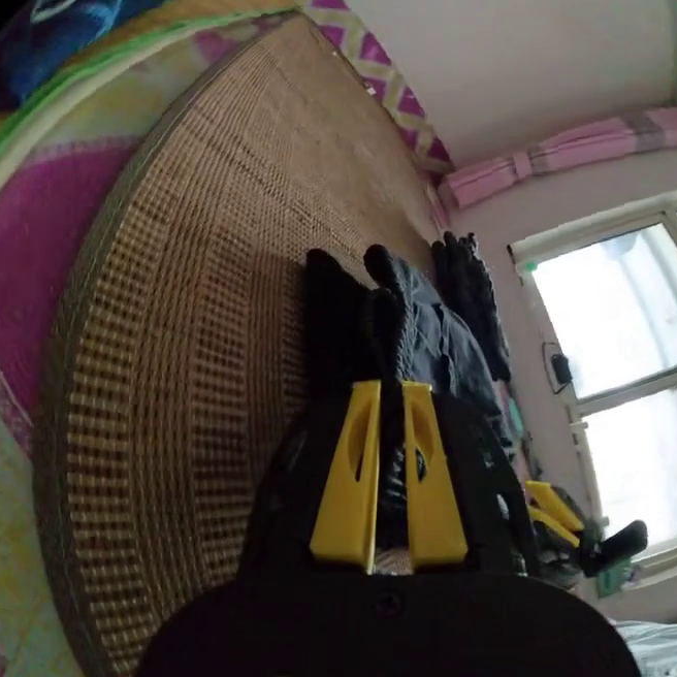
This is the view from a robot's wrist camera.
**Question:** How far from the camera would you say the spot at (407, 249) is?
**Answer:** ~58.7 centimeters

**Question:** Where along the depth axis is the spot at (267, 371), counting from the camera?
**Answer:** ~19.6 centimeters

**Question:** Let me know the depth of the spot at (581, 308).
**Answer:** ~132.8 centimeters

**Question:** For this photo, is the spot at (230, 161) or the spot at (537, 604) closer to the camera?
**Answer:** the spot at (537, 604)

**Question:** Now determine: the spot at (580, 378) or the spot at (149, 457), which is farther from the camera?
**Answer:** the spot at (580, 378)

